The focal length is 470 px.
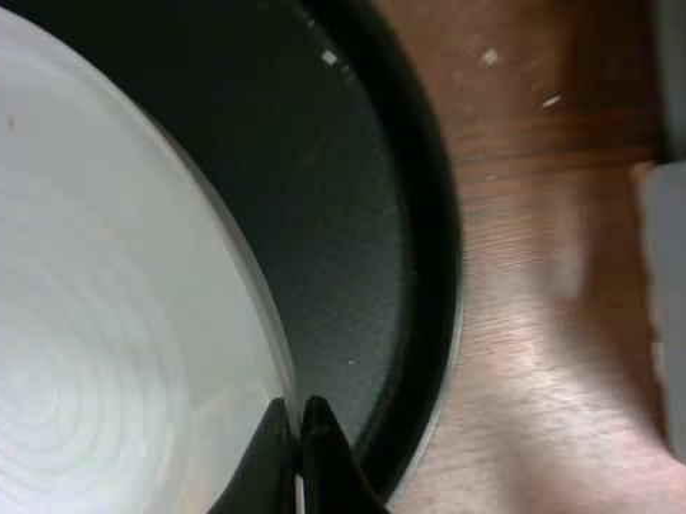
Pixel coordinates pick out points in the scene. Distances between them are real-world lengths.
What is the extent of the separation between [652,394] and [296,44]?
26.1 centimetres

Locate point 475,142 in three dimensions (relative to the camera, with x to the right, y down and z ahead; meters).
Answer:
(0.063, -0.056, 0.230)

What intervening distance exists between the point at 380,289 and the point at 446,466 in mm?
101

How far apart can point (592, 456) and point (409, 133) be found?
20.1cm

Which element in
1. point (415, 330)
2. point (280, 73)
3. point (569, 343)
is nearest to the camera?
point (280, 73)

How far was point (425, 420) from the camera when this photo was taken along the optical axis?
0.726 ft

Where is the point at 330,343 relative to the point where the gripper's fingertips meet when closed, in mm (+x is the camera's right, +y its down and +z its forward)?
(3, 7, 126)

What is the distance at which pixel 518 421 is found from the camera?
250mm

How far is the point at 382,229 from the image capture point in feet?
0.72

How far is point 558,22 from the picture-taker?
0.23 metres

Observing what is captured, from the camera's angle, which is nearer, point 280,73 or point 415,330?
point 280,73

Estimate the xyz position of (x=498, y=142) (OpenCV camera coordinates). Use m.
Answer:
(0.075, -0.056, 0.232)

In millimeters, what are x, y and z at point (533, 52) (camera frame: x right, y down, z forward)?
(92, -99, 232)

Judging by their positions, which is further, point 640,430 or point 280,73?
point 640,430

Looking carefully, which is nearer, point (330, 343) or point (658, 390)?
point (330, 343)

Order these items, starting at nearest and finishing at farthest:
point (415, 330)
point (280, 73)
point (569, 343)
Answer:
1. point (280, 73)
2. point (415, 330)
3. point (569, 343)

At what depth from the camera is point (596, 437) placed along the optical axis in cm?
26.1

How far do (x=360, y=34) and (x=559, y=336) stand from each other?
7.06 inches

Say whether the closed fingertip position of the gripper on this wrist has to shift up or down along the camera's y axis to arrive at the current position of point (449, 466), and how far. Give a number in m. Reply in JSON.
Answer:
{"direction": "down", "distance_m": 0.074}

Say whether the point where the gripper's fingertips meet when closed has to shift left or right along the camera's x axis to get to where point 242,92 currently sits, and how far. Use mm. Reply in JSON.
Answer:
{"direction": "left", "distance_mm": 35}

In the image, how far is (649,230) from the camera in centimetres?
25.2

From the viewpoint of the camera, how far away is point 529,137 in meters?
0.24

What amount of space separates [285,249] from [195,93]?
0.08m

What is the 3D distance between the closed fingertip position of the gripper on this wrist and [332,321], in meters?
0.12

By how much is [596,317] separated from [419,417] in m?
0.11

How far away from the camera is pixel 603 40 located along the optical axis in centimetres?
23.9

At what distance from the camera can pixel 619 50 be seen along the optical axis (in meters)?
0.24
